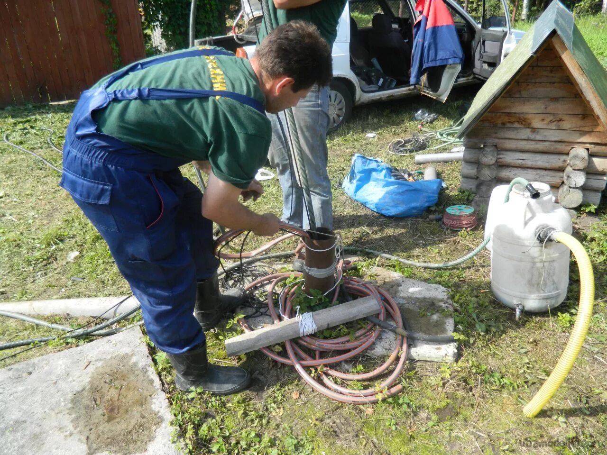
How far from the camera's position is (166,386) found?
2.39m

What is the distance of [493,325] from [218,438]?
171 centimetres

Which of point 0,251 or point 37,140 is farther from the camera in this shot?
point 37,140

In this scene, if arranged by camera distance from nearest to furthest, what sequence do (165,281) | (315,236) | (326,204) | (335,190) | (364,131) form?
(165,281), (315,236), (326,204), (335,190), (364,131)

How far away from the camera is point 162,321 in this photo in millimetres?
2059

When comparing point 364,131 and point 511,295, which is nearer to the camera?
point 511,295

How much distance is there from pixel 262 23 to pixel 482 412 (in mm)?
2676

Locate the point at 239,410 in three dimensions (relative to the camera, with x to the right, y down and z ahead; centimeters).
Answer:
(-32, 91, 226)

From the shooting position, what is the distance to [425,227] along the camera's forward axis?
389 cm

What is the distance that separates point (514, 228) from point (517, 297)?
1.45ft

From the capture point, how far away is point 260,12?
5539 mm

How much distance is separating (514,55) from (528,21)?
12522 mm

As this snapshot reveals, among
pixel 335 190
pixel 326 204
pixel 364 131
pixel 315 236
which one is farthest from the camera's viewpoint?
pixel 364 131

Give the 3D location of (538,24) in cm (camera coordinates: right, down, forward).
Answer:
(195, -168, 375)

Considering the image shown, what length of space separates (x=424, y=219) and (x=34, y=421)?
125 inches

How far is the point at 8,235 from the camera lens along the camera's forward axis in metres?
3.91

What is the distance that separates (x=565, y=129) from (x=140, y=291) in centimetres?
347

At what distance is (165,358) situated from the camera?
8.33 feet

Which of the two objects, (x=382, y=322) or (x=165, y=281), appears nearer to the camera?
(x=165, y=281)

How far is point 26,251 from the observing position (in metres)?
3.71

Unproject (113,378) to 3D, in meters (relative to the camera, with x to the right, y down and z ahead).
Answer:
(-1.02, 0.81, 2.42)

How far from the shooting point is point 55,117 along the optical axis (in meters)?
7.30

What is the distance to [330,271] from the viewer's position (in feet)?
8.71
